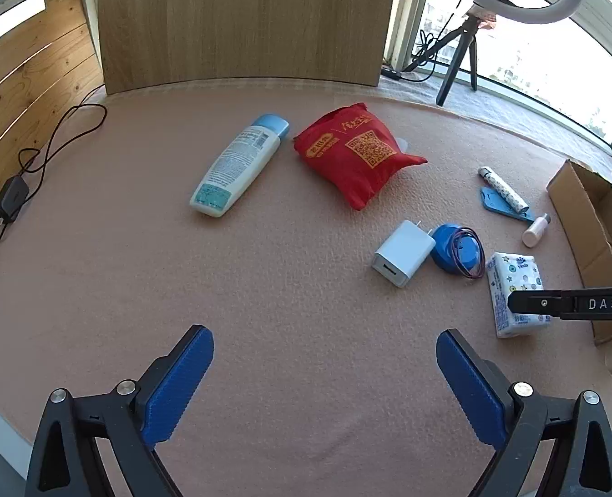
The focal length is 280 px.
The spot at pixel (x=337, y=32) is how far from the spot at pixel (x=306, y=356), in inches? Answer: 17.9 inches
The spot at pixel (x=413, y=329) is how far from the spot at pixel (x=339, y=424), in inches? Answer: 3.6 inches
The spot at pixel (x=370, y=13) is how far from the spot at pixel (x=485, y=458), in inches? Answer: 22.4 inches
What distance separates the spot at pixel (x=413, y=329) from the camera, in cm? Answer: 20.1 centimeters
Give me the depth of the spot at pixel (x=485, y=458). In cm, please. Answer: 13.9 centimeters
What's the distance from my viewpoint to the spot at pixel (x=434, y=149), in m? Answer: 0.324 meters
